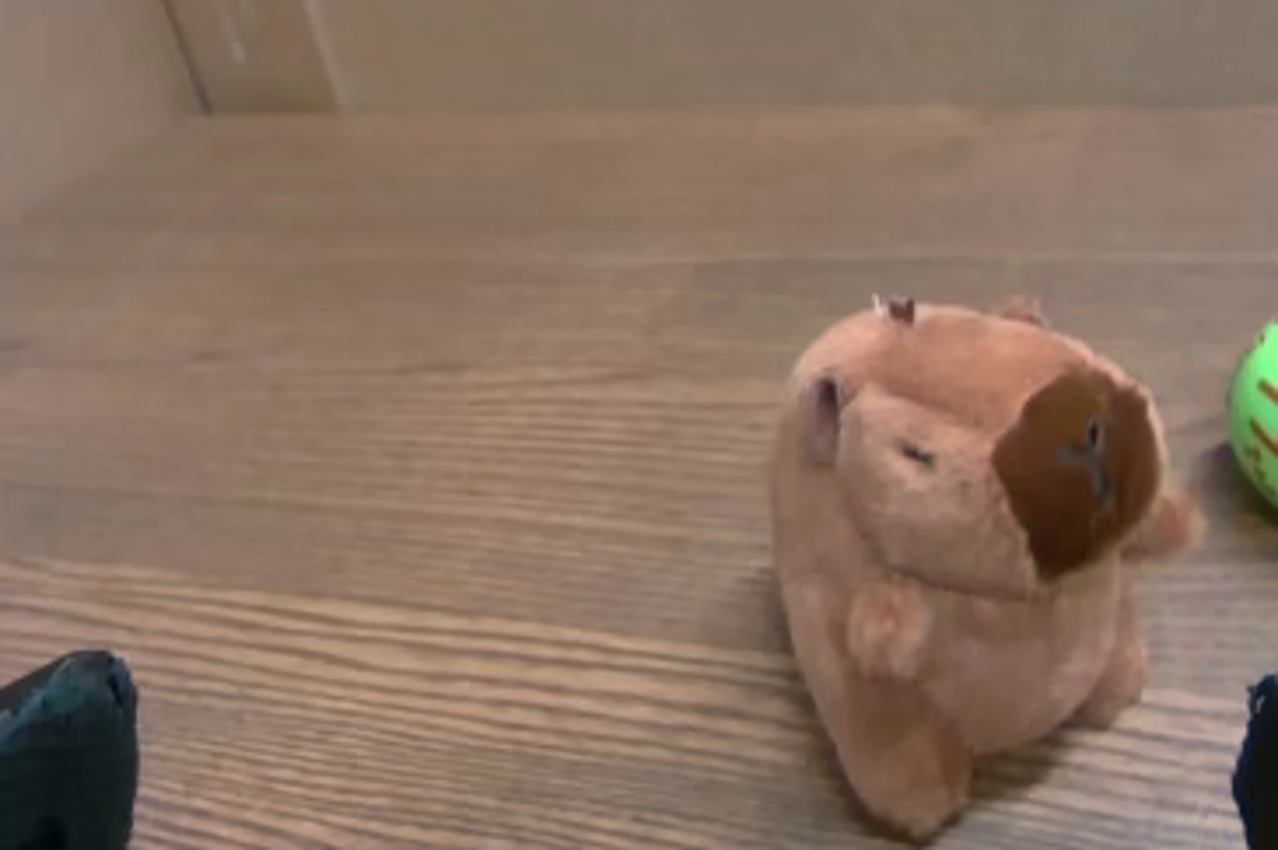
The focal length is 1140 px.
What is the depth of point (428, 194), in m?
0.578
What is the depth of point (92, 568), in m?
0.366
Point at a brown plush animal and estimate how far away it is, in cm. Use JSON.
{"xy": [968, 452], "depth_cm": 21.2}
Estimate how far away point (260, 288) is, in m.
0.514
